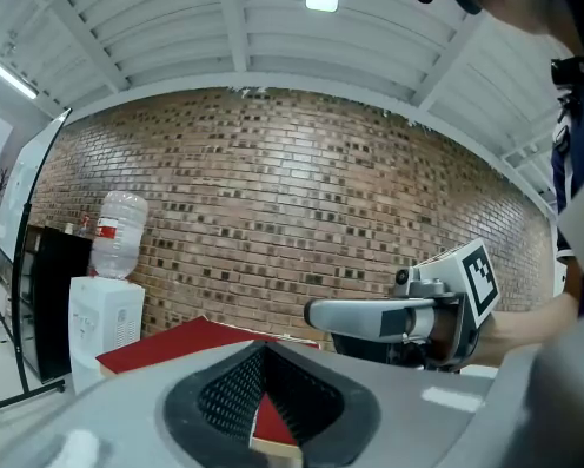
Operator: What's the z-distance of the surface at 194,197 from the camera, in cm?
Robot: I'd say 94.8 cm.
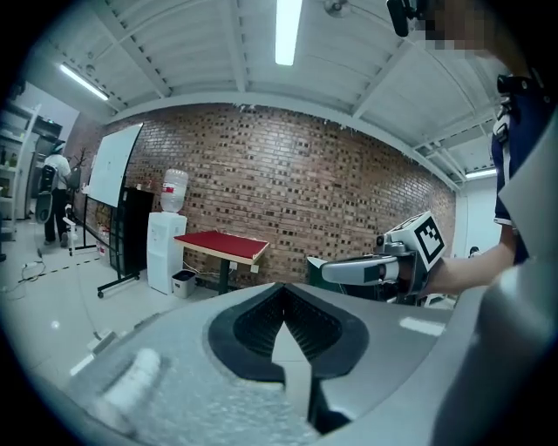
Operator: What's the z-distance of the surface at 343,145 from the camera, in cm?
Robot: I'd say 145.6 cm.
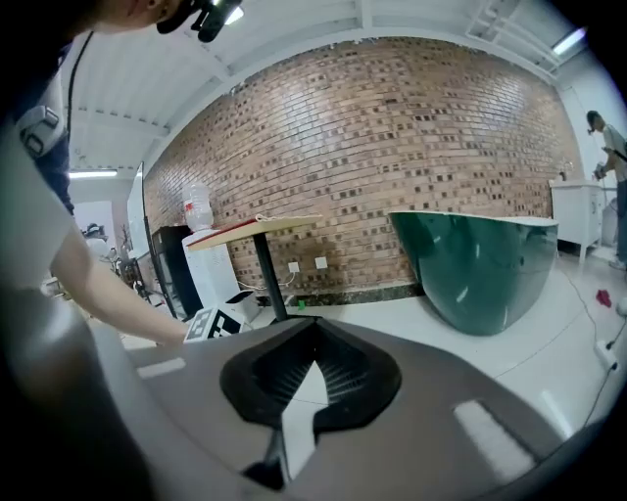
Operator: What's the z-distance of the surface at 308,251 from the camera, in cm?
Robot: I'd say 115.7 cm.
